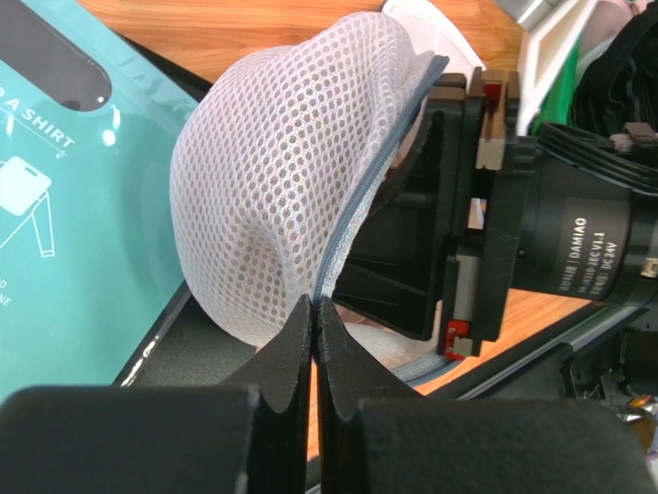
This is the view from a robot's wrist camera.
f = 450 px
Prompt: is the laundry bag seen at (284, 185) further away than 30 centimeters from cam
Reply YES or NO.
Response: NO.

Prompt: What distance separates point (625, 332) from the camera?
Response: 44.5 centimeters.

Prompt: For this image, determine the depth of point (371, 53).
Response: 17.3 centimeters.

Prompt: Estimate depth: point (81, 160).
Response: 21.8 centimeters.

